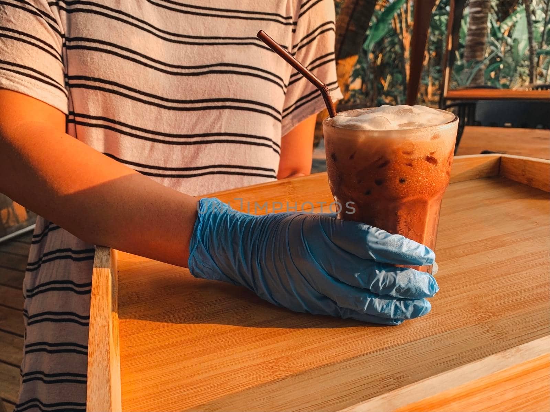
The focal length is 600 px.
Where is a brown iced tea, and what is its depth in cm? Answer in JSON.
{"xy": [392, 172], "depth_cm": 40.8}
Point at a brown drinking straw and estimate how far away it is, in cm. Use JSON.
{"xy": [300, 70], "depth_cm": 45.4}
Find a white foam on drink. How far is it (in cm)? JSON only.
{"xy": [392, 117], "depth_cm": 41.6}
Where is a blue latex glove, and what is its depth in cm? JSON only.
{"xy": [314, 262], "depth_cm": 43.3}
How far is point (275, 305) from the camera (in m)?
0.45
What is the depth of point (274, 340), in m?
0.40
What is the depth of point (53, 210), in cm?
50.3
